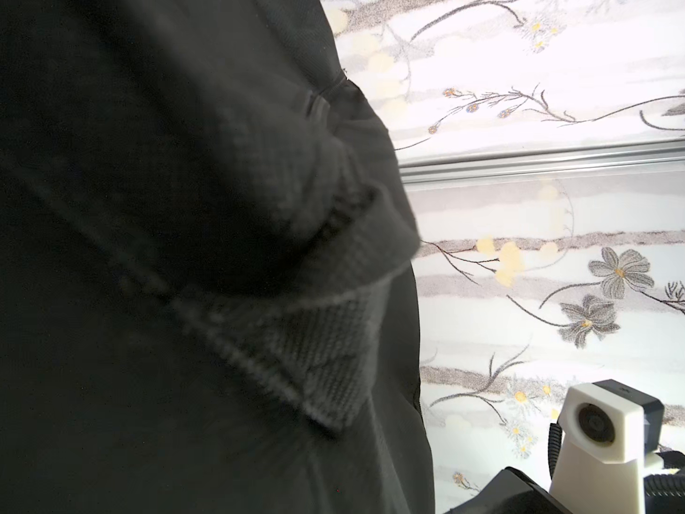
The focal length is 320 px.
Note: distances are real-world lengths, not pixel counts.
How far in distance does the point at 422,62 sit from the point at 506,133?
9.85 inches

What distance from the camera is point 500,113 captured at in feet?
1.799

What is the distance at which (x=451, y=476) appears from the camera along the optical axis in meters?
0.630

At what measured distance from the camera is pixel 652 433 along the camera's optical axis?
0.180m

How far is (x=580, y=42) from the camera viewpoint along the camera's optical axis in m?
0.408

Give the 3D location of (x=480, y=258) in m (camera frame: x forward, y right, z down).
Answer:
(0.675, 0.297, 0.002)

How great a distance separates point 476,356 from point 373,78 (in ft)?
1.733

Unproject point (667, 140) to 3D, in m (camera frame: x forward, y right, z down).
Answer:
(0.581, 0.614, -0.206)

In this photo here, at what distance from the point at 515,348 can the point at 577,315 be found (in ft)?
0.418

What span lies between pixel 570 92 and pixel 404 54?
0.284m

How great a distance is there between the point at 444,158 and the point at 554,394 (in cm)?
48.6

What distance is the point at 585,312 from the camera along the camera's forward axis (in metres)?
0.600

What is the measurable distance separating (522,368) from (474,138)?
1.419ft

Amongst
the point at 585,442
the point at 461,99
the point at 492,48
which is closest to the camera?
the point at 585,442

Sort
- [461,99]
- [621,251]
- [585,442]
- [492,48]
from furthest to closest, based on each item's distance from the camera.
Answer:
[621,251]
[461,99]
[492,48]
[585,442]

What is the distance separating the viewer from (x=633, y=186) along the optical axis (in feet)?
1.998

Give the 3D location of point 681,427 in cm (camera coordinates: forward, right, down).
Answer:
(53.0, 56.7, 26.6)

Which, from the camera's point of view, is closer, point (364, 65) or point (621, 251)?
point (364, 65)

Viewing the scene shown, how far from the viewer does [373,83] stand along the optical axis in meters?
0.494

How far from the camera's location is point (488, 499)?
0.638ft

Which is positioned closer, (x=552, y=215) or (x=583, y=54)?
(x=583, y=54)

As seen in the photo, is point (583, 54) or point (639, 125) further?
point (639, 125)

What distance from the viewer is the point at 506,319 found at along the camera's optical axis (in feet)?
2.100
